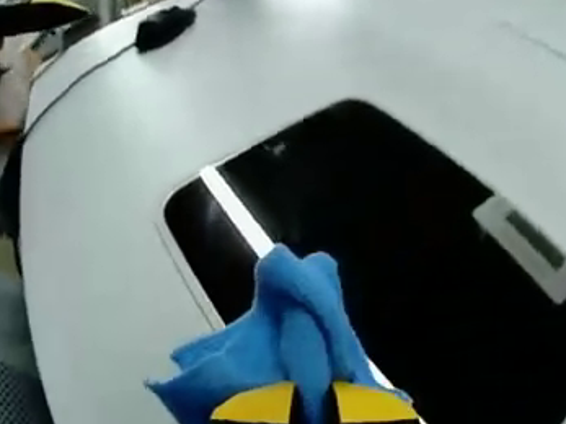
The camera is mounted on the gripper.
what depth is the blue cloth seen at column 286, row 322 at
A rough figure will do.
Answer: Estimated at 119mm.
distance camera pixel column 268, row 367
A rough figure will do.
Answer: The camera is 118mm from pixel column 268, row 367.
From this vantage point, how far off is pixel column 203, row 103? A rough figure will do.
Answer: Looks like 265mm.
